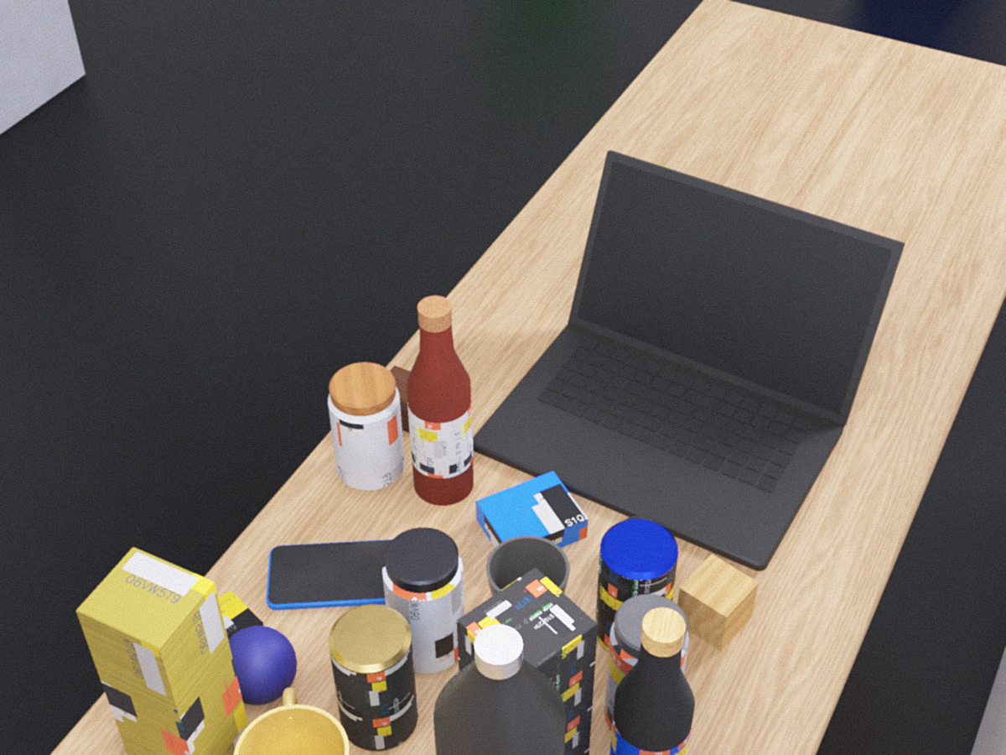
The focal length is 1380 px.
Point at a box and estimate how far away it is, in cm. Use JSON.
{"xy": [164, 658], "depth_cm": 99.5}
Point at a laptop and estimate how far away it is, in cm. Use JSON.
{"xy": [700, 359], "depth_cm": 147.7}
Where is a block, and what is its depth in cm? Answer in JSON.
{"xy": [717, 601], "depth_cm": 121.1}
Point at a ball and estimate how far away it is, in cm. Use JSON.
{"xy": [262, 663], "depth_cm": 115.4}
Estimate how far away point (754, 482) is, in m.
1.362
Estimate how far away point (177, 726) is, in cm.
105.6
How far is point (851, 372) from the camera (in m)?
1.403
